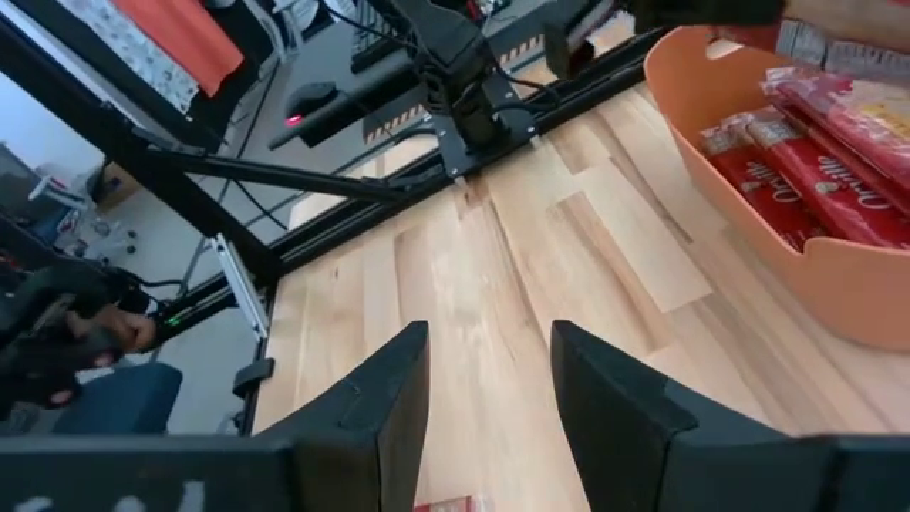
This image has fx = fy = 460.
Q1. Still short of the basket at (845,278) after the jaws advance 30 centimeters straight ahead? Reply YES or NO.
A1. NO

Q2. sideways offset the basket vs gripper
I need it in centimeters.
A2. My estimate is 18.9 centimeters to the right.

